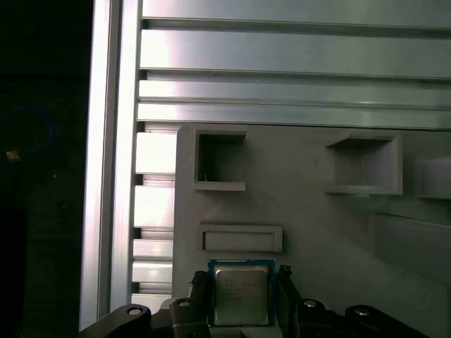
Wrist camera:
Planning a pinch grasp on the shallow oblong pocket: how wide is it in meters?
0.018 meters

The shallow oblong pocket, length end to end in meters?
0.057 meters

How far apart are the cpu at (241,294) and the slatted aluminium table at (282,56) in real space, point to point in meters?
0.172 meters

